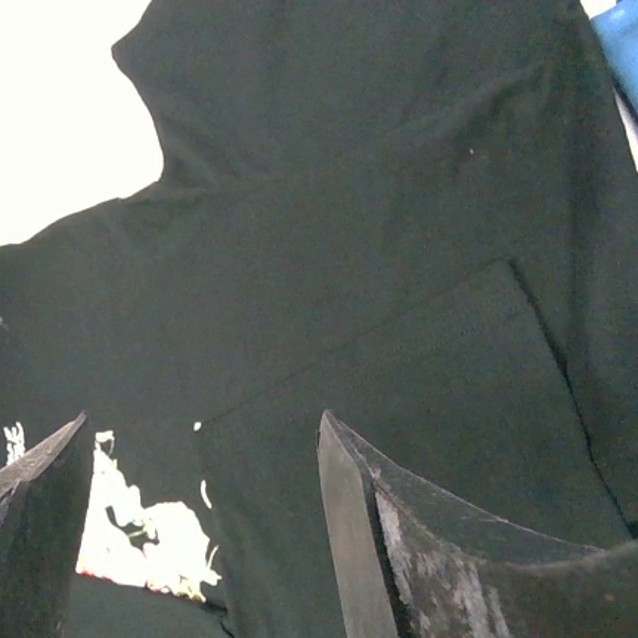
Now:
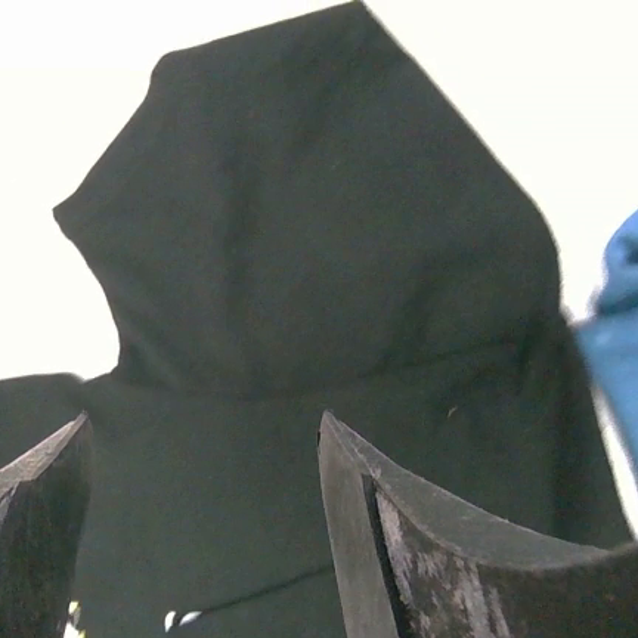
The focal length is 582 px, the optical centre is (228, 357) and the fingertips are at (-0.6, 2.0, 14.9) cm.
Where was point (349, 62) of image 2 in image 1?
out of view
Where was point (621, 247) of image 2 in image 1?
out of view
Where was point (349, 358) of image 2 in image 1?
[374, 119]
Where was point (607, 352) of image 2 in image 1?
[620, 30]
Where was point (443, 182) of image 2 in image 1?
out of view
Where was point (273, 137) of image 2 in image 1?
out of view
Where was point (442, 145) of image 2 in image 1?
out of view
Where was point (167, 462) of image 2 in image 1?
[202, 268]
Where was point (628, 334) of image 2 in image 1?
out of view
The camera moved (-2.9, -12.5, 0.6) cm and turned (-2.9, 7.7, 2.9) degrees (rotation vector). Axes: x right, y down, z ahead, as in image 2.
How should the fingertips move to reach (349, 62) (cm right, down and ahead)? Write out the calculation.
Same point in image 1: out of view, so can't triangulate
Estimated depth: about 24.7 cm
Right of the camera: about 5.2 cm
Down from the camera: about -12.7 cm
Offset = (right, down, depth) - fingertips = (5.2, -12.7, 24.7) - (-0.6, 2.0, 14.9) = (5.8, -14.7, 9.8) cm
Between the fingers? no
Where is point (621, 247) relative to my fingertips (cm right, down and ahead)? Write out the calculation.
Same point in image 1: out of view, so can't triangulate
Estimated depth: about 19.4 cm
Right of the camera: about 13.3 cm
Down from the camera: about -3.7 cm
Offset = (right, down, depth) - fingertips = (13.3, -3.7, 19.4) - (-0.6, 2.0, 14.9) = (13.9, -5.7, 4.5) cm
Between the fingers? no
